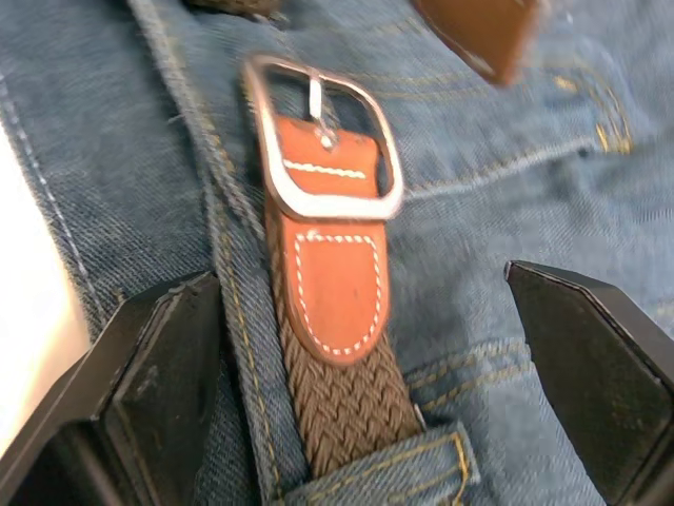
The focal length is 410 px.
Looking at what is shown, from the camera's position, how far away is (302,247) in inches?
3.66

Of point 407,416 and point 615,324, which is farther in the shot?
point 407,416

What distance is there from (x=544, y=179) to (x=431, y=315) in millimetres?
71

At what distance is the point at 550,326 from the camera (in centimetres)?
8.3

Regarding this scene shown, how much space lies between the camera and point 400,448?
0.290 feet

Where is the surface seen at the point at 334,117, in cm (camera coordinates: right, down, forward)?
(0.0, -3.8, 11.9)

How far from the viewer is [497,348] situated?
112 millimetres

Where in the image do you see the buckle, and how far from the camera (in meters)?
(329,216), 0.098 meters

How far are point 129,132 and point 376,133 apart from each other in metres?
0.07

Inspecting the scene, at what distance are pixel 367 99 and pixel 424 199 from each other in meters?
0.03

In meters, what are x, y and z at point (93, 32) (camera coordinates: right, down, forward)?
(-0.064, -0.057, 0.108)

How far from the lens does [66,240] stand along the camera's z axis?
0.09 meters

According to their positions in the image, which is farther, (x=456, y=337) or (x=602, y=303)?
(x=456, y=337)

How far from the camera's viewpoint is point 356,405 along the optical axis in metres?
0.09

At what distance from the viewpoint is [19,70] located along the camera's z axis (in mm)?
99

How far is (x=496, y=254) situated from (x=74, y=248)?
11.1 centimetres

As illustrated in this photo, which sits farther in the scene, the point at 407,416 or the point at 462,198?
the point at 462,198

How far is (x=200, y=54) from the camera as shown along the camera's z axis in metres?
0.11
